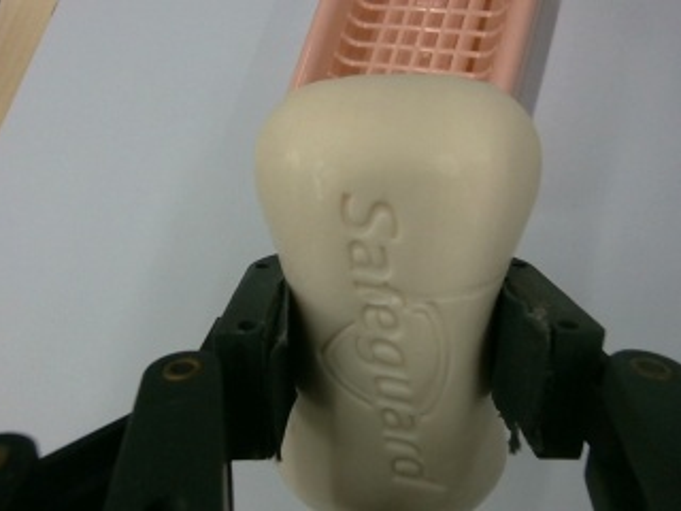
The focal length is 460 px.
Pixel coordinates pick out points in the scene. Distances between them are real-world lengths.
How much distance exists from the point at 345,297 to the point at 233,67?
21.0 centimetres

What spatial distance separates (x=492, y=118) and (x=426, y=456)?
0.195ft

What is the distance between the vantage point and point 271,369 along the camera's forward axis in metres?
0.073

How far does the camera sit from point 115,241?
0.786ft

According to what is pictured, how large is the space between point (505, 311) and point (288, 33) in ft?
0.694

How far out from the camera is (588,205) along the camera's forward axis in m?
0.181

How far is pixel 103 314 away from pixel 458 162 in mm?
216

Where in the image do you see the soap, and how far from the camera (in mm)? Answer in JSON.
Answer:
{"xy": [394, 265], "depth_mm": 73}

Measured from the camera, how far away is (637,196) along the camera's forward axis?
0.578 ft

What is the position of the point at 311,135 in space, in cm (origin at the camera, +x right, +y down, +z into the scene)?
(-0.4, -1.9, 7.1)

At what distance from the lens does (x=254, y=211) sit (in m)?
0.221

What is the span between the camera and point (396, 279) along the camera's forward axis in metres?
0.074

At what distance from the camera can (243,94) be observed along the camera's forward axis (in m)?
0.240

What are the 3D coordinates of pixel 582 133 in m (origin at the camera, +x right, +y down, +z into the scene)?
(0.100, -0.051, 0.188)

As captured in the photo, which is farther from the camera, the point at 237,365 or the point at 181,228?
the point at 181,228

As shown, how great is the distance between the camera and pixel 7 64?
1.023 ft

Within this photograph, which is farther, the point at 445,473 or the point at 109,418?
the point at 109,418

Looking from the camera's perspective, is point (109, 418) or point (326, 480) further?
point (109, 418)
